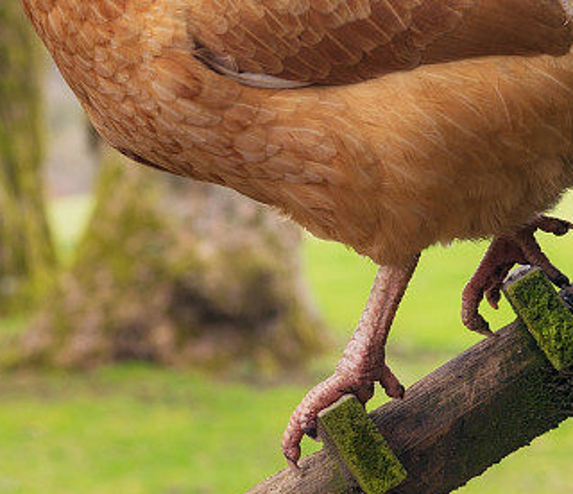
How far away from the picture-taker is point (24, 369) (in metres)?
8.61

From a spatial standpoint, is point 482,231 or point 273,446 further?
point 273,446

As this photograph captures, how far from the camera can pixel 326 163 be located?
1.91 m

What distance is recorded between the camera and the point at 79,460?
710cm

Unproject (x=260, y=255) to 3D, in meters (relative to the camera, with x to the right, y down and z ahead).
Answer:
(-0.16, 0.05, 8.49)

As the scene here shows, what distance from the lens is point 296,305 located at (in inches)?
344

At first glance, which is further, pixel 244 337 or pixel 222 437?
pixel 244 337

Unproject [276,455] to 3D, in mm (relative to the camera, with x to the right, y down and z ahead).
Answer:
(-49, 1062, 7020)

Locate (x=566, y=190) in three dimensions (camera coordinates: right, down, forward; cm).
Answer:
(45, -9, 213)

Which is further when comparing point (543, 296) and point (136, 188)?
point (136, 188)

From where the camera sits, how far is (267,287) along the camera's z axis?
8.55 m

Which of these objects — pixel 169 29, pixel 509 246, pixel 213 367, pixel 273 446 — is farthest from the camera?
pixel 213 367

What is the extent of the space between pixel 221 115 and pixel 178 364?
674 centimetres

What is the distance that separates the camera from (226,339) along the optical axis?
8.61 metres

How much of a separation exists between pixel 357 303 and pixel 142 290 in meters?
3.46

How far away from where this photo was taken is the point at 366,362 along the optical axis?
82.4 inches

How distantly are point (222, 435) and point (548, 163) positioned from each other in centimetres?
552

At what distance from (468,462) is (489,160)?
23.2 inches

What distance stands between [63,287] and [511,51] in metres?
7.03

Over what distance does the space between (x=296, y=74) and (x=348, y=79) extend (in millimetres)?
81

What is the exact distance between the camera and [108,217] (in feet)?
28.5

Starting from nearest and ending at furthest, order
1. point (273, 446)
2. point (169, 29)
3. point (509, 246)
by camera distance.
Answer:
point (169, 29)
point (509, 246)
point (273, 446)

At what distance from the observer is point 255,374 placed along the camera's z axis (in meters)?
8.43
